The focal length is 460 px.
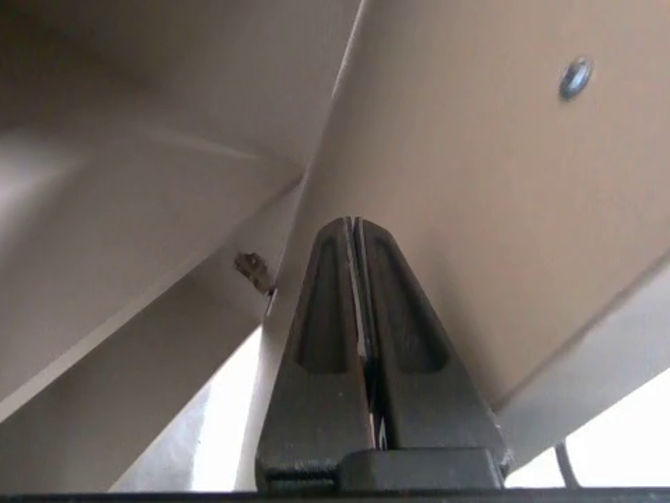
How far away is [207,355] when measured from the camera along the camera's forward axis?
58.0cm

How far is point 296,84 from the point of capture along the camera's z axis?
1.394 feet

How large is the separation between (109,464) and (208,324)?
8.07 inches

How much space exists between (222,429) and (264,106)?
0.48 m

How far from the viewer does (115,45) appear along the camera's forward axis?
48.6 centimetres

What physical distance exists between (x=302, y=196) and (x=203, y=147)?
0.363 ft

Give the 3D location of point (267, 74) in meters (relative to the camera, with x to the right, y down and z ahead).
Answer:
(-0.065, -0.169, 0.434)

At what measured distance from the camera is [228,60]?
0.44 m

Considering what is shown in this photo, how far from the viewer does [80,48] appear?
506 mm

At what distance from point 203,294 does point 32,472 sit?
0.28 m

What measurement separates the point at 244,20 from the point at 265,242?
23.6 cm

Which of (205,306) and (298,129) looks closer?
(298,129)

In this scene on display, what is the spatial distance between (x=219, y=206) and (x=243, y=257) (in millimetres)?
178

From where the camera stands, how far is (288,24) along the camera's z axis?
403 mm

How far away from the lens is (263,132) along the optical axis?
46.9 centimetres

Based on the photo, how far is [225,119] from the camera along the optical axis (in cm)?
47.9

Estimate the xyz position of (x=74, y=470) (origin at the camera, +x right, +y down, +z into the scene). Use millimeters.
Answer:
(-266, 223, 448)

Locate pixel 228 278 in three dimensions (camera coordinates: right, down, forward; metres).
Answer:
(-0.143, 0.036, 0.604)

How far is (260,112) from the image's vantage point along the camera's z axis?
45.9 centimetres

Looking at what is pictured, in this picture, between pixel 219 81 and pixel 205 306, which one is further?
pixel 205 306

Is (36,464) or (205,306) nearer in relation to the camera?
(36,464)
